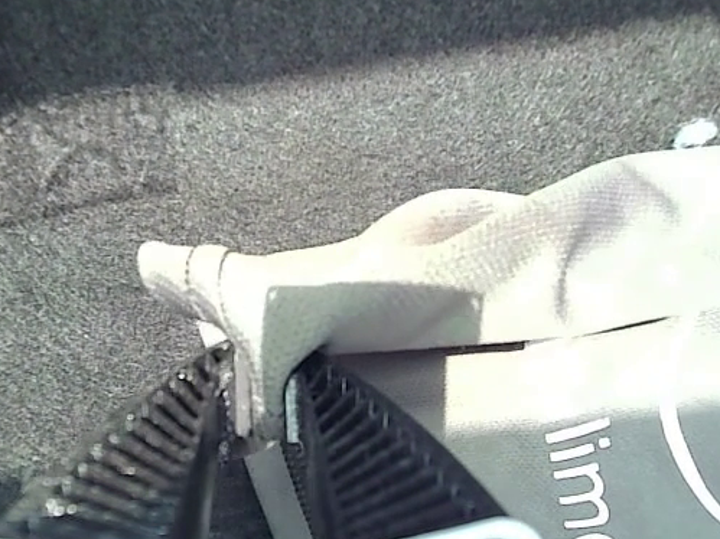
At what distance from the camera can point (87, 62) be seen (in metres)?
0.17

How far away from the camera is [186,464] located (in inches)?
3.73

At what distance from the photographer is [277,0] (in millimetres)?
174

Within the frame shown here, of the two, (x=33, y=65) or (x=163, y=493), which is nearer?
(x=163, y=493)

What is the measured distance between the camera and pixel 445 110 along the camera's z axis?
0.18 metres

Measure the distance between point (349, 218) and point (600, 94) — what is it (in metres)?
0.08

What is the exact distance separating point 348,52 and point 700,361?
12.6 centimetres

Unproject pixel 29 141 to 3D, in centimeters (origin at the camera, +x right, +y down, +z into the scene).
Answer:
(-9.2, -3.6, 17.8)

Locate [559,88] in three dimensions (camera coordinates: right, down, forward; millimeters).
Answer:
(54, -49, 182)

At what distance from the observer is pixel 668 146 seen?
186 millimetres

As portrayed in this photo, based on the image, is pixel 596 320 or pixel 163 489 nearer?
pixel 163 489

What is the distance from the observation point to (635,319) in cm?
18.0

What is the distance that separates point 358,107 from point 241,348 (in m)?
0.08

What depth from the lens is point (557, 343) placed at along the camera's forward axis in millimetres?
182

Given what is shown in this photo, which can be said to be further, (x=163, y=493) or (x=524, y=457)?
(x=524, y=457)

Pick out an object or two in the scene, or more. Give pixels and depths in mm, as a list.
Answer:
- grey shirt [452,278]: 155 mm

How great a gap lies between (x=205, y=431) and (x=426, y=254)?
0.227 feet

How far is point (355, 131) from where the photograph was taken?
0.18 m
